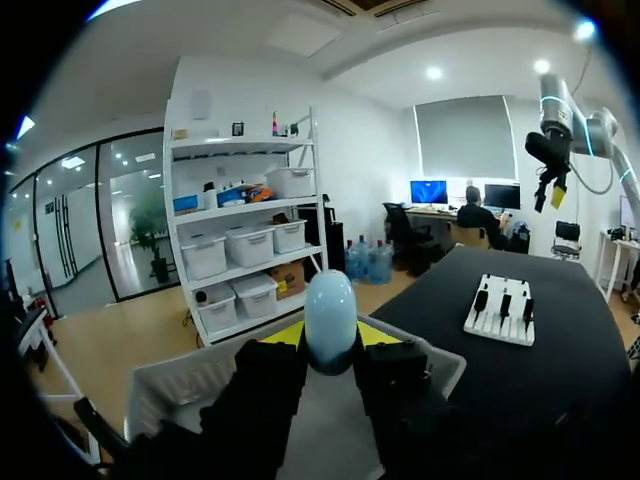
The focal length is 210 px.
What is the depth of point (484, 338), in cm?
27.8
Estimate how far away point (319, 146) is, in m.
2.19
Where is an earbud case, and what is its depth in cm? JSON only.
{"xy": [330, 317], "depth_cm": 8.9}
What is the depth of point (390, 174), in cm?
302.5
